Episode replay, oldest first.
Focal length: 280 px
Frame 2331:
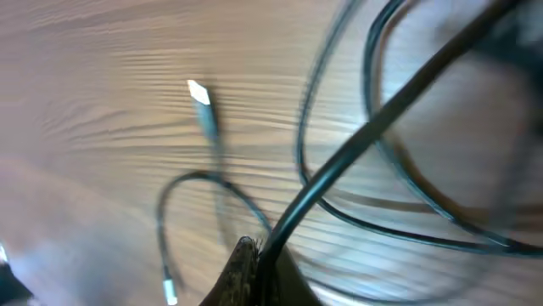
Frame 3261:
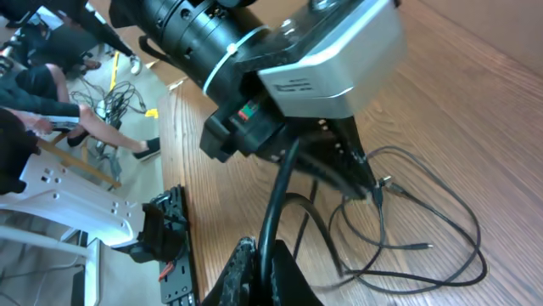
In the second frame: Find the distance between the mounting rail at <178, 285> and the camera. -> Around 52.1 centimeters.
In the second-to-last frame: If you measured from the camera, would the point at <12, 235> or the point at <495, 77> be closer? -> The point at <495, 77>.
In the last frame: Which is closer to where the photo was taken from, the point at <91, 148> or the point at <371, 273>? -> The point at <371, 273>.
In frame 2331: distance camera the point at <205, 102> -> Around 22.5 centimeters.
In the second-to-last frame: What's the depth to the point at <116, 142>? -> Around 31.1 centimeters.
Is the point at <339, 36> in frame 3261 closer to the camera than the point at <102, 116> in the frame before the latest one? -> Yes.
